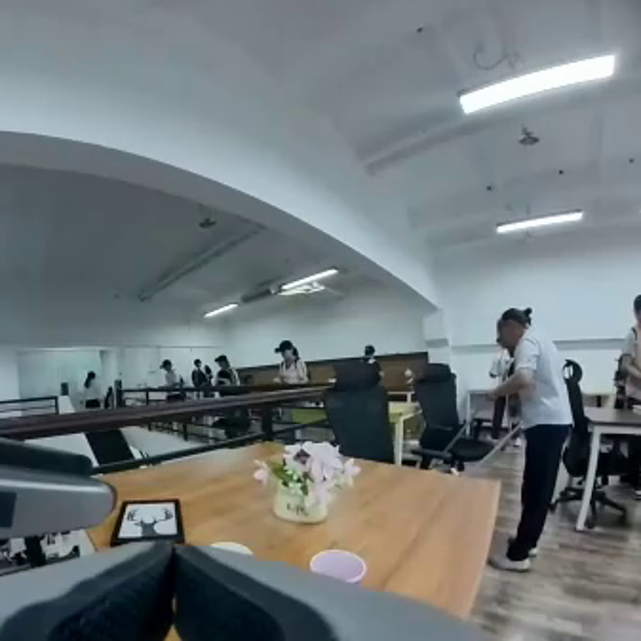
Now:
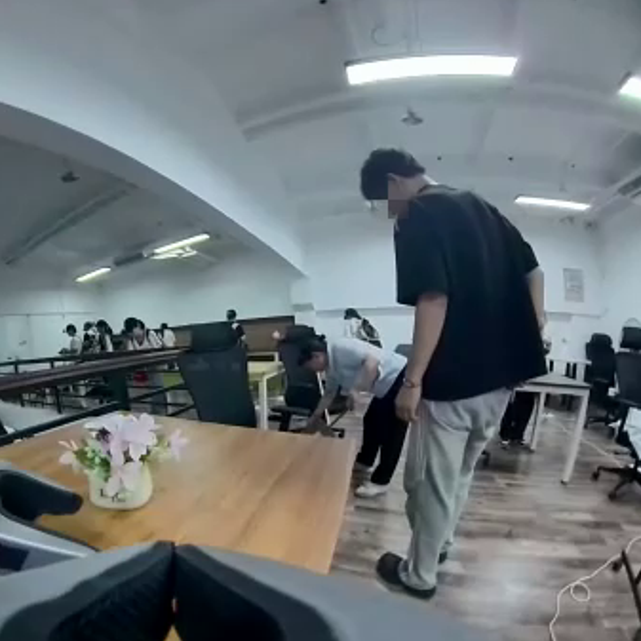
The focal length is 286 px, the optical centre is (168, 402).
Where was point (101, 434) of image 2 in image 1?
[299, 456]
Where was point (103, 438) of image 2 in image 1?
[300, 459]
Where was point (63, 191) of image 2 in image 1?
[199, 234]
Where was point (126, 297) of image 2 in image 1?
[251, 333]
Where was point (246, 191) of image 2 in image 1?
[374, 226]
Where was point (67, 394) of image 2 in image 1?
[194, 423]
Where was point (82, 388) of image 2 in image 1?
[209, 419]
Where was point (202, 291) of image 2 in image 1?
[326, 327]
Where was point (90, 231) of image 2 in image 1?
[219, 269]
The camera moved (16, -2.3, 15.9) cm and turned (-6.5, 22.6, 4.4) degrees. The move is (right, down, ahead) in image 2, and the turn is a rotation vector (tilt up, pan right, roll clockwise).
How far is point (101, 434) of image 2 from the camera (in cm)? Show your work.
Match in image 1: (299, 456)
Lens distortion: too large to triangulate
Depth ≈ 50.7 cm
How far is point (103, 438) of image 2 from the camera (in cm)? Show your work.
Match in image 1: (300, 459)
Lens distortion: too large to triangulate
Depth ≈ 50.2 cm
